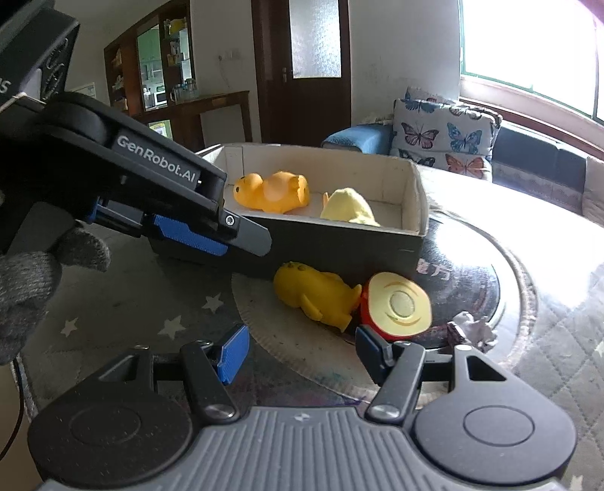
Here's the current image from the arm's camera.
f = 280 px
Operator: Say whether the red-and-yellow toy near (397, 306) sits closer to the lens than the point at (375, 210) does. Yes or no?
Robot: yes
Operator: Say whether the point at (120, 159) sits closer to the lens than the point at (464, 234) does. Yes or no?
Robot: yes
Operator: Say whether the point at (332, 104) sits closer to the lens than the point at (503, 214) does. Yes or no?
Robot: no
